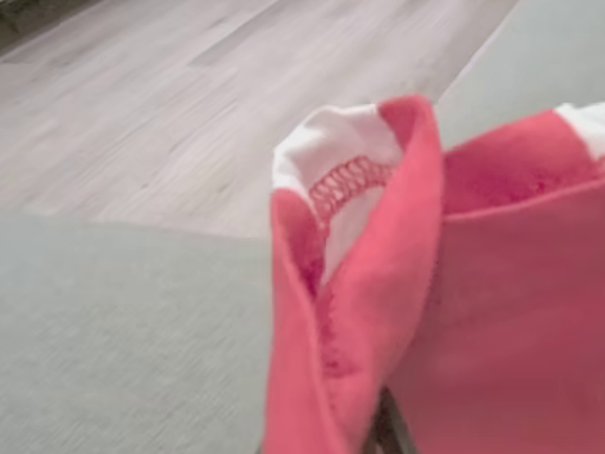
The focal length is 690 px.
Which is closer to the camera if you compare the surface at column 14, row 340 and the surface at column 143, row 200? the surface at column 14, row 340
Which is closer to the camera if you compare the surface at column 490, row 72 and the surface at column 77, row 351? the surface at column 77, row 351
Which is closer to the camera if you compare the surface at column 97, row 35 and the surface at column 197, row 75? the surface at column 197, row 75
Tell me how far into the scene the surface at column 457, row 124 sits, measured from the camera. around 51.5 centimeters
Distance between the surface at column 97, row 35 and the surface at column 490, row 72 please around 186.6 centimeters
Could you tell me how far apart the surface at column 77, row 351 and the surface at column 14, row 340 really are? around 4.1 centimeters
